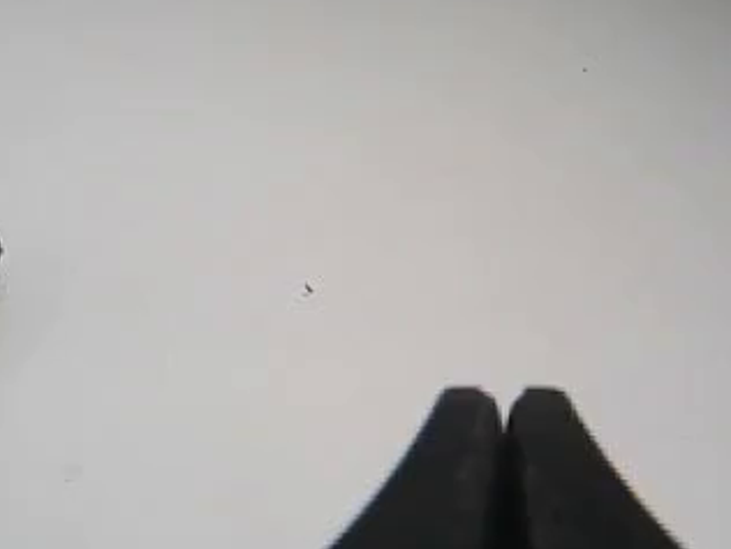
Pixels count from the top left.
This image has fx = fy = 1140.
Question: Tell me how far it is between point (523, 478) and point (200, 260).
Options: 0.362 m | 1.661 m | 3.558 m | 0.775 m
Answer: 0.362 m

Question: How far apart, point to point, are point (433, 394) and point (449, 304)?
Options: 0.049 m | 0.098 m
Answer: 0.049 m

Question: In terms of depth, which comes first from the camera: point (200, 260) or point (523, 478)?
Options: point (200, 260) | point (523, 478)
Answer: point (523, 478)

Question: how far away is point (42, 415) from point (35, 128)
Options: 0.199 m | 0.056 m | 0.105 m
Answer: 0.199 m

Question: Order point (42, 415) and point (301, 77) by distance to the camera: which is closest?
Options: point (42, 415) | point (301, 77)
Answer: point (42, 415)

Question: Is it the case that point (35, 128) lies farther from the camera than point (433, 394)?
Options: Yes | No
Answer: Yes

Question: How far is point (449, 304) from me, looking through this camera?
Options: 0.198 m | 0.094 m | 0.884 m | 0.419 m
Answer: 0.419 m

